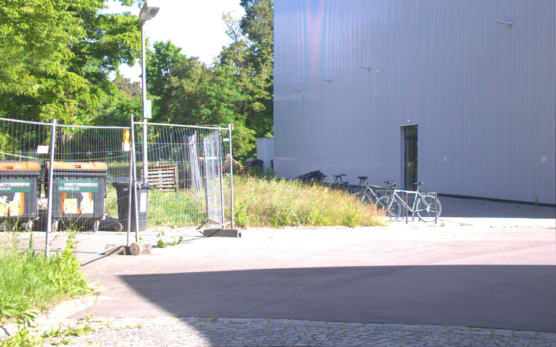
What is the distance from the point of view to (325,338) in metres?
8.16

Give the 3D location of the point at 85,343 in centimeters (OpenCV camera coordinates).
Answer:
(-156, 141, 810)

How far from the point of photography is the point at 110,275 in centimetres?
1283

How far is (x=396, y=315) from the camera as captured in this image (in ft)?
30.4

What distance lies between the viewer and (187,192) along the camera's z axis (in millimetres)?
25279

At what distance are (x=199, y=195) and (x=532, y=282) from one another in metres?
15.9

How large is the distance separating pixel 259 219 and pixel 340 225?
1832 mm

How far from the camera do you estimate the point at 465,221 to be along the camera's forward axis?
24.2m

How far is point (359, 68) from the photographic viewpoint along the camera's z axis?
172 feet

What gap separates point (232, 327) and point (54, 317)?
199 centimetres

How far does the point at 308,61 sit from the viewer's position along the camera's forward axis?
64380 millimetres

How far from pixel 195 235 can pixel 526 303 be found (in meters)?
9.16

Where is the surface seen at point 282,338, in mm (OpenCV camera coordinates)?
(55, 1378, 8148)

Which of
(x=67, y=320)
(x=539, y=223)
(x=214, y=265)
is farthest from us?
(x=539, y=223)

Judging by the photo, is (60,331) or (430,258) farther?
(430,258)

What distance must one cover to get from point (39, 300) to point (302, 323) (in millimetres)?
2571

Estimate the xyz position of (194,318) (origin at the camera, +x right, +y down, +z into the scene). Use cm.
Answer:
(-76, 138, 925)

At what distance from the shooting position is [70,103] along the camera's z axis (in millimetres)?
58643

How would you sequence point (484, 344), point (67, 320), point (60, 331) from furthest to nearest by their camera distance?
point (67, 320) → point (60, 331) → point (484, 344)

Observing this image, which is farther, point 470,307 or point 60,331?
point 470,307

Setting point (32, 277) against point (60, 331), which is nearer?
point (60, 331)

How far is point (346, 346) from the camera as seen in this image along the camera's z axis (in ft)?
25.8

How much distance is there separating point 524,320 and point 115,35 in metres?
52.2
